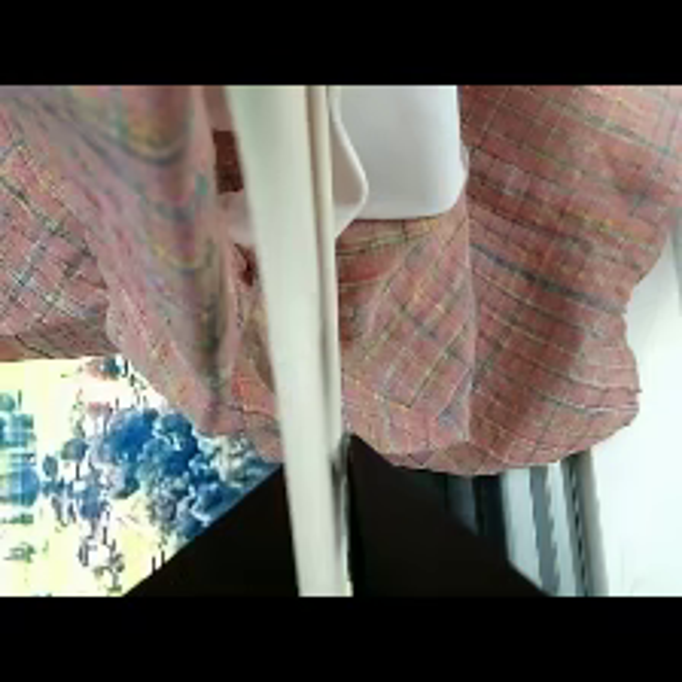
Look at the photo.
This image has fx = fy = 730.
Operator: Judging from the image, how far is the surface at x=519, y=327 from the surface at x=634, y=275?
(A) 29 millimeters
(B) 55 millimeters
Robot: B
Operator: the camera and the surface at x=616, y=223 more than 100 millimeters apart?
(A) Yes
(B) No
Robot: A
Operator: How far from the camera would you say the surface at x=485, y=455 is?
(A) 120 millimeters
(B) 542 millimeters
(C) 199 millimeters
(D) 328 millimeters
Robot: D
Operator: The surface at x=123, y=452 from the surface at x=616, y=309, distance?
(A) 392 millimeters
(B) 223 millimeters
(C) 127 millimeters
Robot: B
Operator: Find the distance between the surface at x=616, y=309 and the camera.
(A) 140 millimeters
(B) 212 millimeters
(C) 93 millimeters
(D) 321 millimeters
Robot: D
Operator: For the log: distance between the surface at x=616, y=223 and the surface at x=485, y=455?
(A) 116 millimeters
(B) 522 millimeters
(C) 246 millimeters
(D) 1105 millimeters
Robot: A
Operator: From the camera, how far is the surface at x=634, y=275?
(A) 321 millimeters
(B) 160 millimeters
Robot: A
